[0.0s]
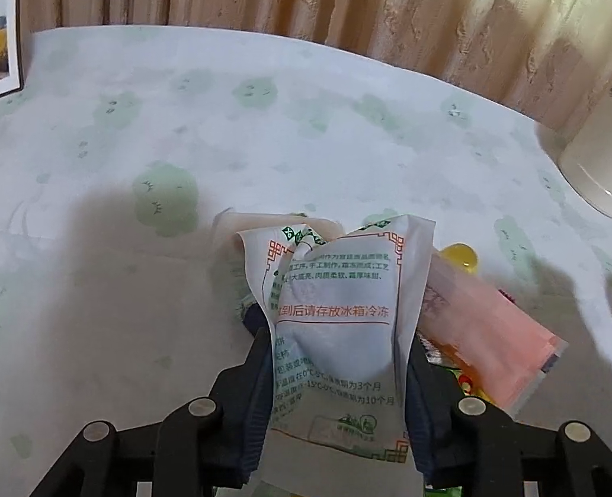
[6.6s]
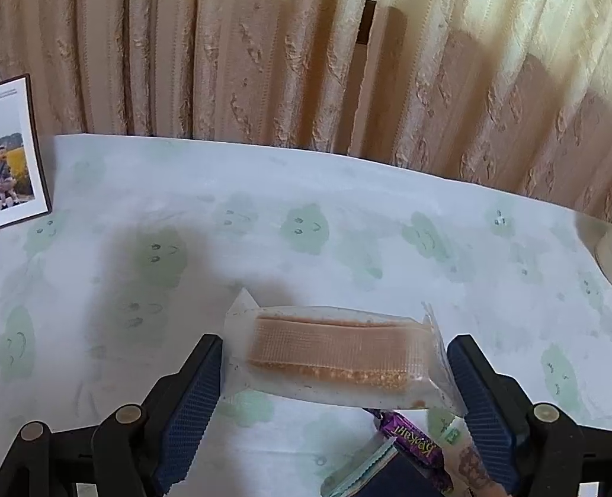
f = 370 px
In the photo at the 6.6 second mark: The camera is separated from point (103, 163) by 0.360 m.
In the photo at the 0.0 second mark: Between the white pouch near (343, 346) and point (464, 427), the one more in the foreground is point (464, 427).
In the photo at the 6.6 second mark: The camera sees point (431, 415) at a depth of 0.230 m.
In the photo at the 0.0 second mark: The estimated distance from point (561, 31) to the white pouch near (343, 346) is 0.994 m.
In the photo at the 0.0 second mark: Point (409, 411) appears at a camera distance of 0.084 m.
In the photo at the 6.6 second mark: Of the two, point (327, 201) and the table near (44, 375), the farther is point (327, 201).
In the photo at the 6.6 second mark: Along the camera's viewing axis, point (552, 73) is 0.693 m out.
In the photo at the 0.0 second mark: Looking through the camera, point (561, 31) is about 0.625 m away.
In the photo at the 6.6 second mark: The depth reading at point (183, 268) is 0.292 m.
